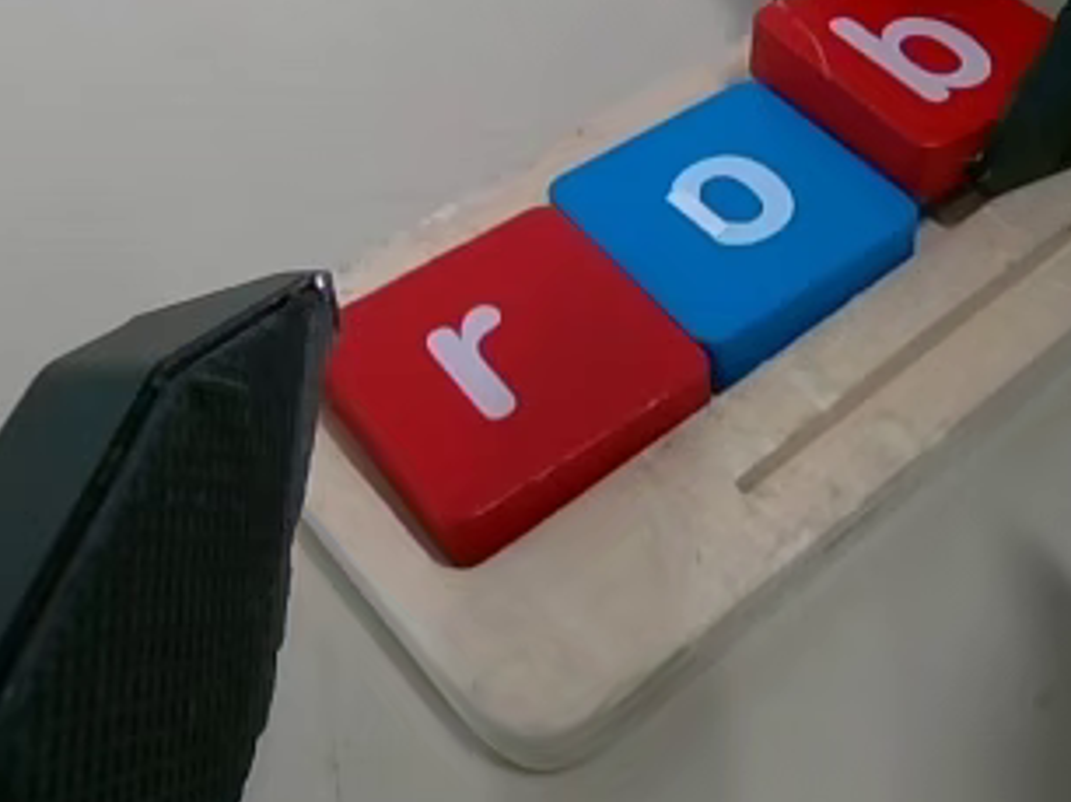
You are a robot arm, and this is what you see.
Width-wise, the red block @ column 505, row 372 comes in at 33 mm.
